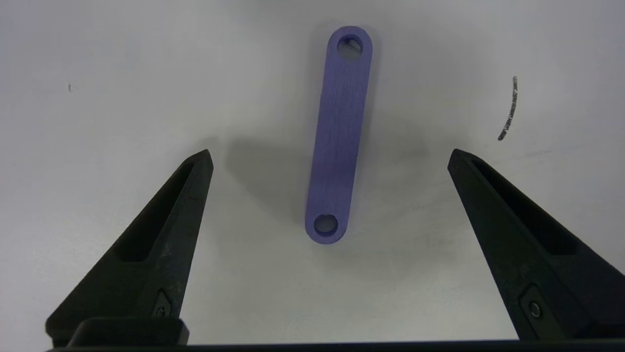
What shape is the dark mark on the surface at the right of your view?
A short, slightly curved line

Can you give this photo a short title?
Purple bar with two holes

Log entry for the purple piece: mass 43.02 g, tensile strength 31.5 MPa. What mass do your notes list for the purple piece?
The purple piece's mass is listed as 43.02 g.

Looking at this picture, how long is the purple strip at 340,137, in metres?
About 0.088 m

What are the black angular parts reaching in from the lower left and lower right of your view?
They are the fingers of your gripper.

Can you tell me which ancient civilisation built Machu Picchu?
Machu Picchu was built by the Inca in the 15th century.

